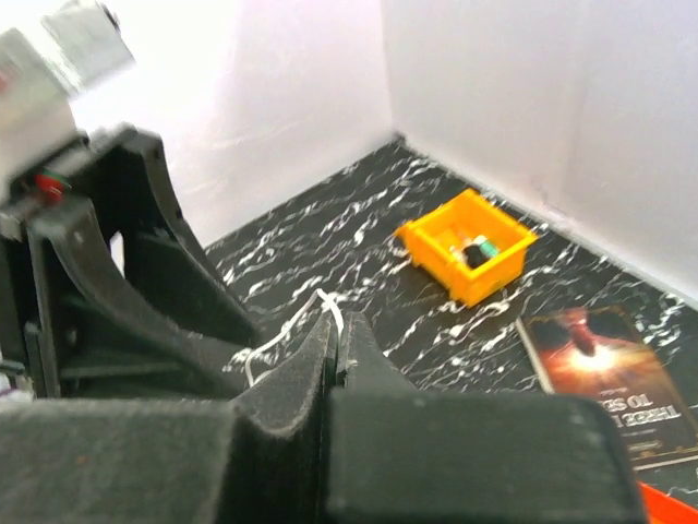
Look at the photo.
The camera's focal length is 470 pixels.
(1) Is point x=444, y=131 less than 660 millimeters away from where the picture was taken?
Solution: No
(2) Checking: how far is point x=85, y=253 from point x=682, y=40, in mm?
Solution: 608 millimeters
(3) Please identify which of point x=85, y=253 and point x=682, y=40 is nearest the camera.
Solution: Point x=85, y=253
